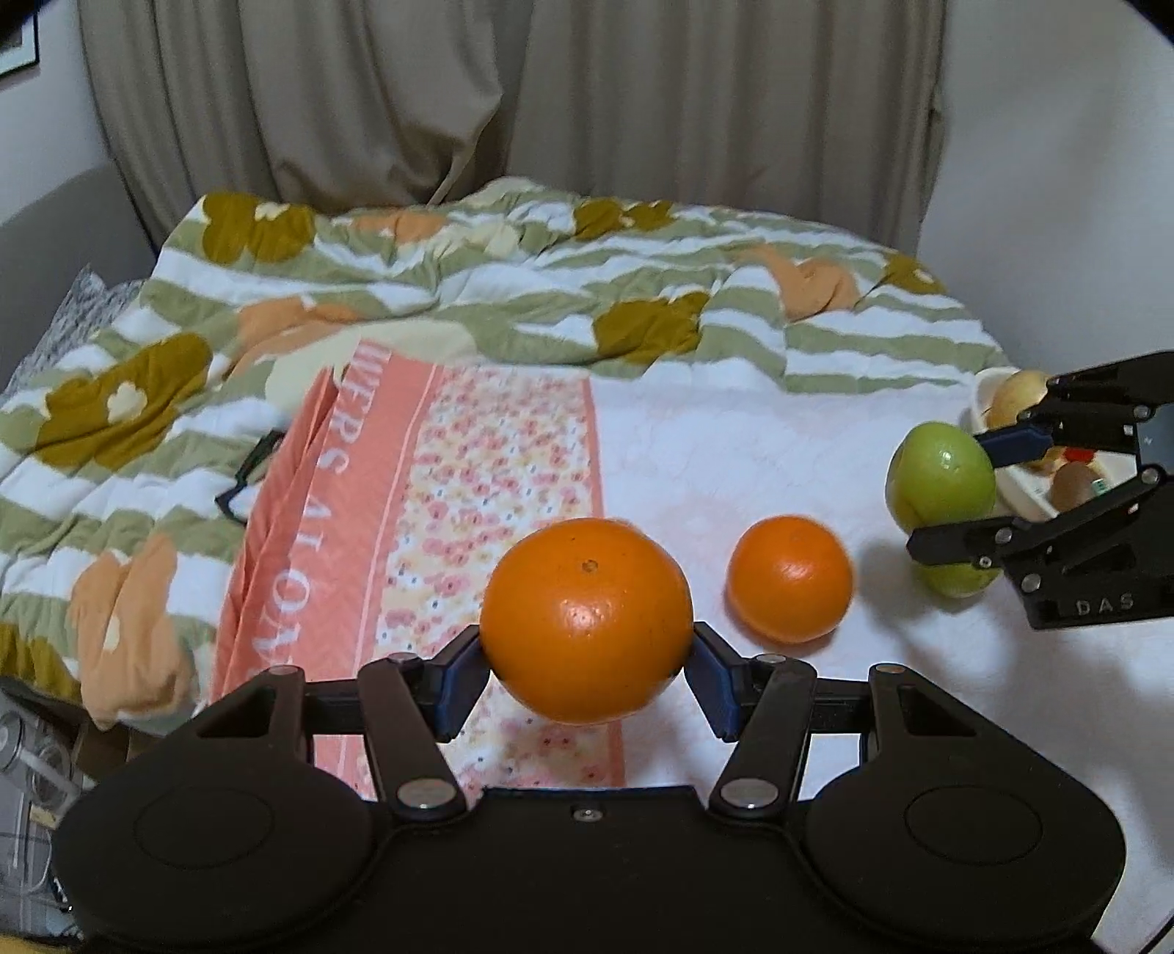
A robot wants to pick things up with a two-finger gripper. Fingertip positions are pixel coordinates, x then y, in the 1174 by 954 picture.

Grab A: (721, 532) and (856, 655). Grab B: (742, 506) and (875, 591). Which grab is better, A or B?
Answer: A

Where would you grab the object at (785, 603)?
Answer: [[708, 554], [857, 638]]

